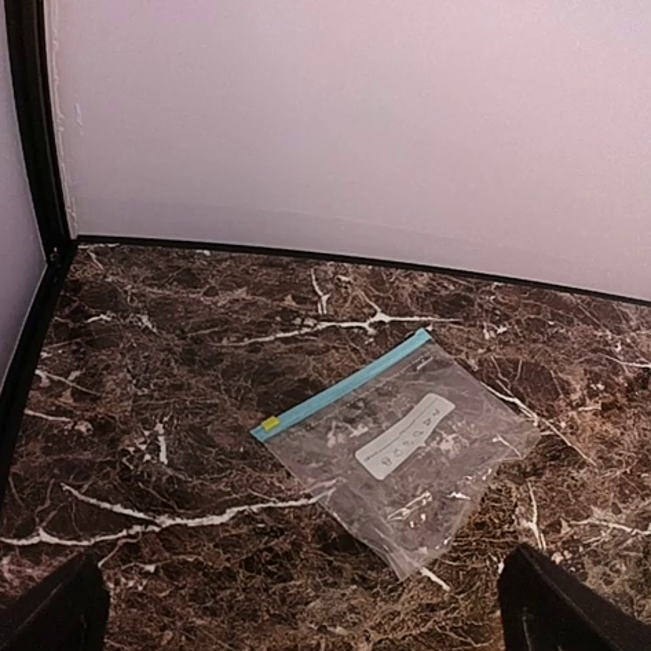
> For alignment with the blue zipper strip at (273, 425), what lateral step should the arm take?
2.2 cm to the left
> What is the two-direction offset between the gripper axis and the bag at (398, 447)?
8.9 cm to the right; 17.2 cm down
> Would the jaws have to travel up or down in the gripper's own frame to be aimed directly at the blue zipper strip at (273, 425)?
down
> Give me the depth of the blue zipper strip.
40.9 cm
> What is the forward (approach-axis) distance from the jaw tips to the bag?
26.8 cm
